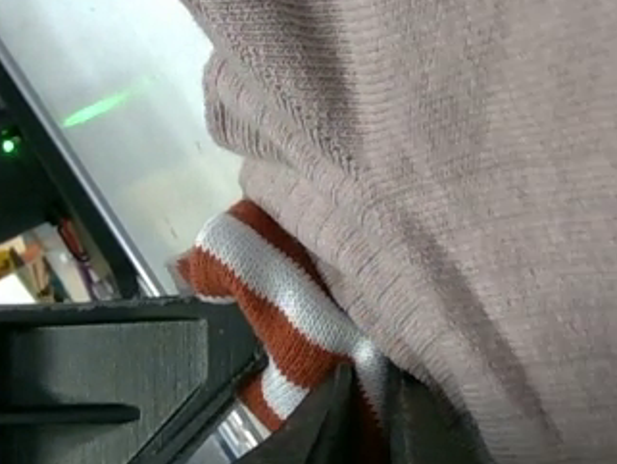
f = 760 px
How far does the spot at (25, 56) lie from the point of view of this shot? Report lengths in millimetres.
372 mm
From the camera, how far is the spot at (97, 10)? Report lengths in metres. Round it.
0.22 m
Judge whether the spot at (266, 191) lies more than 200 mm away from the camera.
no
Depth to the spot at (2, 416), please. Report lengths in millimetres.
169 mm
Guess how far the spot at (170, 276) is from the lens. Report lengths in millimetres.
333 mm
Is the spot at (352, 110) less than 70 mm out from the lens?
no
